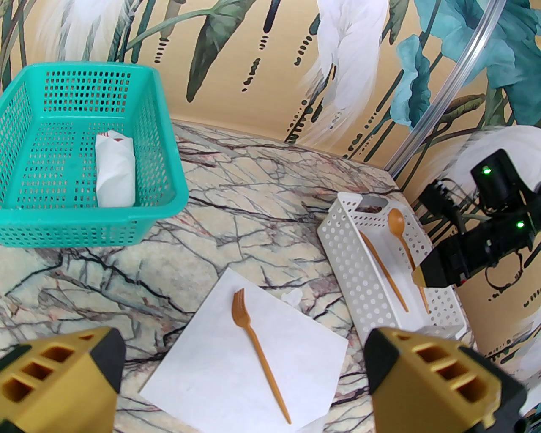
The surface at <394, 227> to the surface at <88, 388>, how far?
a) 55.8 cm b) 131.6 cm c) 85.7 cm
a
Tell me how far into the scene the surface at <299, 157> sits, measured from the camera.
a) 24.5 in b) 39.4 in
a
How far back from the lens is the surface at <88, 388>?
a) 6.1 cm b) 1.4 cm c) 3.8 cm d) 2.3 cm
a
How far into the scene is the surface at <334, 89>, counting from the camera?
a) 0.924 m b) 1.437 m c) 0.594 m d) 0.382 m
c
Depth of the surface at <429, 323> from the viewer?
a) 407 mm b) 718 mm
a
